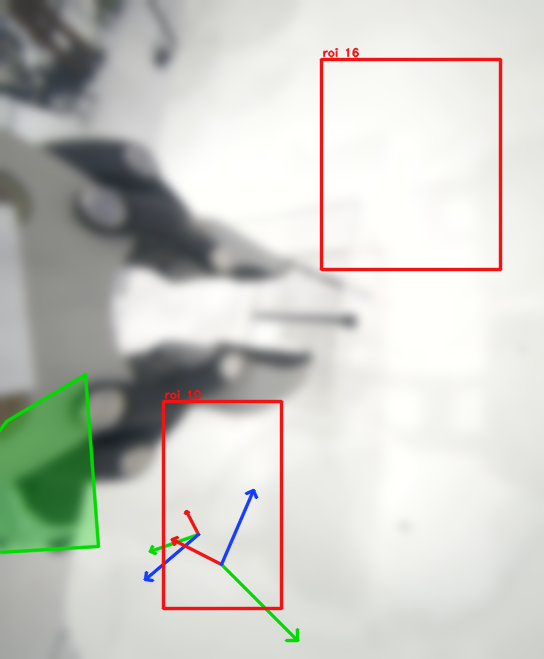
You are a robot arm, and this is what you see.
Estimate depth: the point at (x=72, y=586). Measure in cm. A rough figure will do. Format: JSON {"estimate_cm": 26}
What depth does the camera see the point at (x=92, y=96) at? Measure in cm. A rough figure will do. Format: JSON {"estimate_cm": 306}
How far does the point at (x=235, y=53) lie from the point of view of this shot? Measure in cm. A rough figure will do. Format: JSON {"estimate_cm": 26}
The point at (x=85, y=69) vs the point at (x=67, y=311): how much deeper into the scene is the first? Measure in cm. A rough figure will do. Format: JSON {"estimate_cm": 309}
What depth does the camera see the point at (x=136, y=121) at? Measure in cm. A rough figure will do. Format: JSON {"estimate_cm": 221}
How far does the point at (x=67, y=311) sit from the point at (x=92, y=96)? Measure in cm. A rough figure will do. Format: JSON {"estimate_cm": 461}
